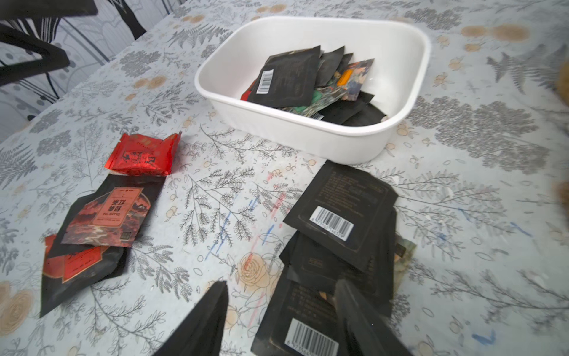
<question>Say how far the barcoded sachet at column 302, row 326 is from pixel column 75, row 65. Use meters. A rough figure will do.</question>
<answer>0.72 meters.</answer>
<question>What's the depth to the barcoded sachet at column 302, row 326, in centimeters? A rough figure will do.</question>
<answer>15 centimeters.</answer>
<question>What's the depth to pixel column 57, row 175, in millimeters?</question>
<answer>306 millimeters.</answer>
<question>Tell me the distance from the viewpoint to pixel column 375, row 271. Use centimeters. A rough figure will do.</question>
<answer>15 centimeters.</answer>
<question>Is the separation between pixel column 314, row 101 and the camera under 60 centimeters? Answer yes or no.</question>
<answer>Yes.</answer>
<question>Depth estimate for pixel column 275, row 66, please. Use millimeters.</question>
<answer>263 millimeters.</answer>
